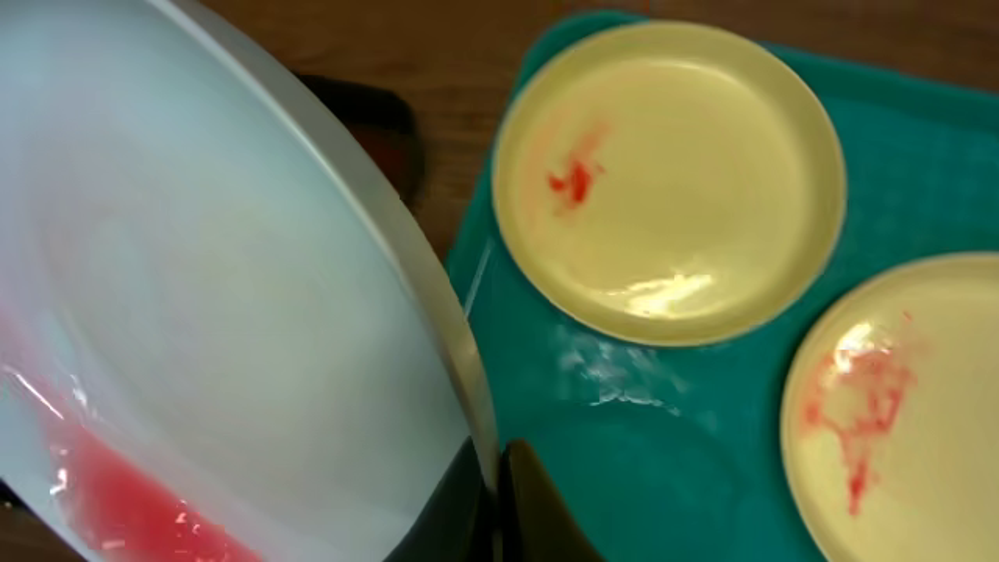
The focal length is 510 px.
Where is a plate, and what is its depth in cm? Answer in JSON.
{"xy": [671, 178], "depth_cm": 29.4}
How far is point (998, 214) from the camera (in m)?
0.273
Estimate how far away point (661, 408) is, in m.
0.274
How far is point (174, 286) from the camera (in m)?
0.108
